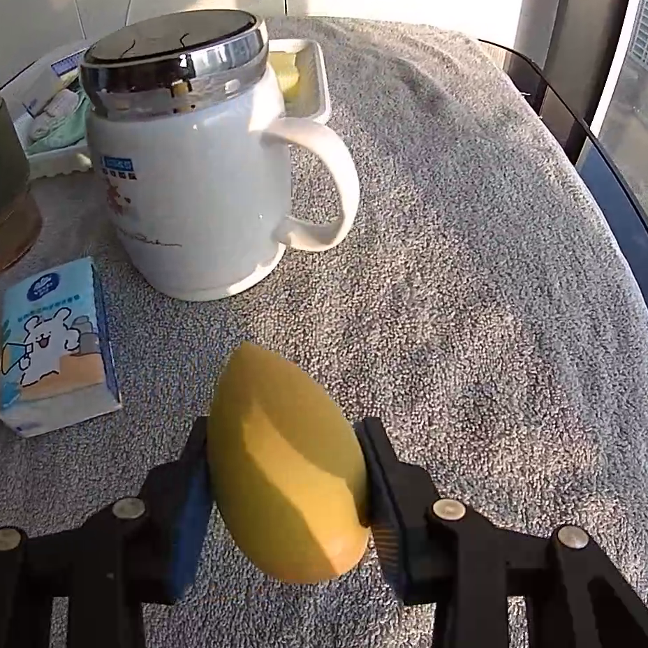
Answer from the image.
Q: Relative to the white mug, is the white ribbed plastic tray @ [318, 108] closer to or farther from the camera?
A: Farther
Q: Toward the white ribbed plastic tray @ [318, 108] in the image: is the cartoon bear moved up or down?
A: Up
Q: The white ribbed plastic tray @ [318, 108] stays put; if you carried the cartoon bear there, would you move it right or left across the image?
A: Right
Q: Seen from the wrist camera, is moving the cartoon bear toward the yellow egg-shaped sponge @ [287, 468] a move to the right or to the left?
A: Right
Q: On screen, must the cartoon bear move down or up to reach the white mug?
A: Up
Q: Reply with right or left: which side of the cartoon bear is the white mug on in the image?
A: Right
